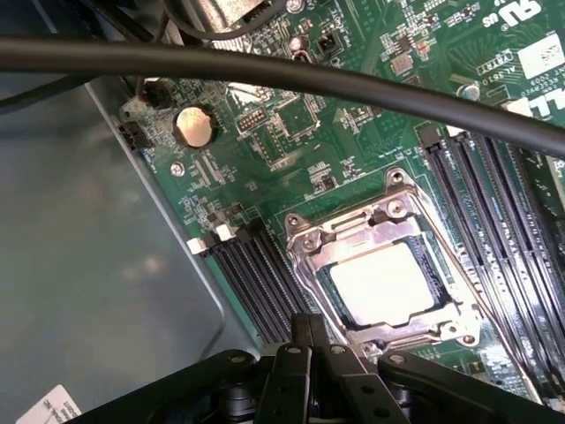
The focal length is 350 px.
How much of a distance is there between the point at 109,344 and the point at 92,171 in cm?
8.0

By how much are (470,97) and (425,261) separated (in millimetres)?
76

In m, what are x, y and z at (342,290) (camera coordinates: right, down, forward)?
(0.031, 0.039, 0.182)

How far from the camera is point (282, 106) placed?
16.5 centimetres

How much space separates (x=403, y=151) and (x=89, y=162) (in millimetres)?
148

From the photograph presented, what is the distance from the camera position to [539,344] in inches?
6.62

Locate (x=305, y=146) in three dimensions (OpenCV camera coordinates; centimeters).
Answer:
(1.1, -3.4, 16.9)

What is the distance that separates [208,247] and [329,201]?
0.224 ft

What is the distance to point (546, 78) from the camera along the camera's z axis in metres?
0.134

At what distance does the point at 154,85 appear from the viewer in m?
0.169

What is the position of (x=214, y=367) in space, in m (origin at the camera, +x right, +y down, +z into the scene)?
(-0.019, 0.042, 0.096)

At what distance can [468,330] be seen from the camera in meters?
0.176

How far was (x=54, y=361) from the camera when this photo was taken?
0.121 meters

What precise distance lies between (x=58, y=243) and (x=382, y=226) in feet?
0.457

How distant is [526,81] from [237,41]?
0.404 feet

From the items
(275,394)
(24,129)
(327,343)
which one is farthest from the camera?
(24,129)

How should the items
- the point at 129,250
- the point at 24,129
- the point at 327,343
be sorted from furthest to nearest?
the point at 129,250, the point at 24,129, the point at 327,343

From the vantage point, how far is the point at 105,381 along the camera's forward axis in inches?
5.27

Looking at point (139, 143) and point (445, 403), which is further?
point (139, 143)

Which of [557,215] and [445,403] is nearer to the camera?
[445,403]

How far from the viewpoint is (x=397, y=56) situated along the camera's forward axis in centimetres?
14.4

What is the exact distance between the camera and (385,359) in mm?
101

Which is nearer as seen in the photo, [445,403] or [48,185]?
[445,403]
